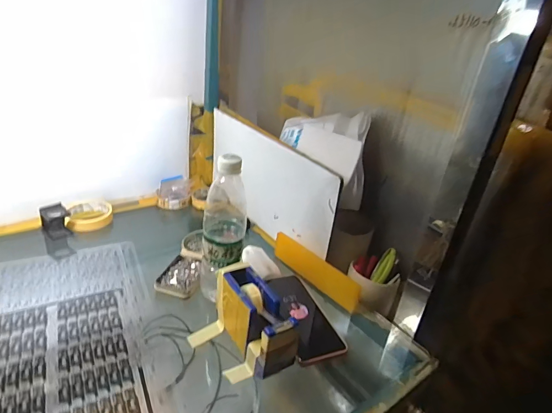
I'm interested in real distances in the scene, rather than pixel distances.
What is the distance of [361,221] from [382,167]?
0.104 meters

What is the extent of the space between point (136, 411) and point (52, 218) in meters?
0.417

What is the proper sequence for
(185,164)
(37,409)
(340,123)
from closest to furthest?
1. (37,409)
2. (340,123)
3. (185,164)

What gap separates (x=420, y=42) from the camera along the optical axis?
0.543 m

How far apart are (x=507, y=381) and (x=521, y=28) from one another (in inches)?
30.79

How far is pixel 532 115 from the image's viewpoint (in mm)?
461

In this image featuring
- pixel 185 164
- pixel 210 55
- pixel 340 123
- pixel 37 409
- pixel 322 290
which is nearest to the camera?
pixel 37 409

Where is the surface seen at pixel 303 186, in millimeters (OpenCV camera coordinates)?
(48, -36, 615)

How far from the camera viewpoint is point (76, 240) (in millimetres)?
703

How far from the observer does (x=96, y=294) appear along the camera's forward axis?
53.3cm

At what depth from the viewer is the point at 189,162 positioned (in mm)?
887

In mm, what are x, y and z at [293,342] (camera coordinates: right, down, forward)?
(20, 160, 425)

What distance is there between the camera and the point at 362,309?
1.905ft

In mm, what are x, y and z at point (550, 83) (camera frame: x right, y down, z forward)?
(336, -152, 444)

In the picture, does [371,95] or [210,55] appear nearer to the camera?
[371,95]

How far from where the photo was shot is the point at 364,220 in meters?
0.664

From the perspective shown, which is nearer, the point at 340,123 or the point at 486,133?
the point at 486,133

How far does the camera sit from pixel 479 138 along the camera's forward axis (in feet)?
1.322

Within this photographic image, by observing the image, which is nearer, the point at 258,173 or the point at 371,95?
the point at 371,95

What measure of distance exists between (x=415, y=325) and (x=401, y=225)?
0.166 meters

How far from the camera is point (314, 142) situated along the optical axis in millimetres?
692

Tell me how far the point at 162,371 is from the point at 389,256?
432mm

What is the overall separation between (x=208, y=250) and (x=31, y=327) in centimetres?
25.1
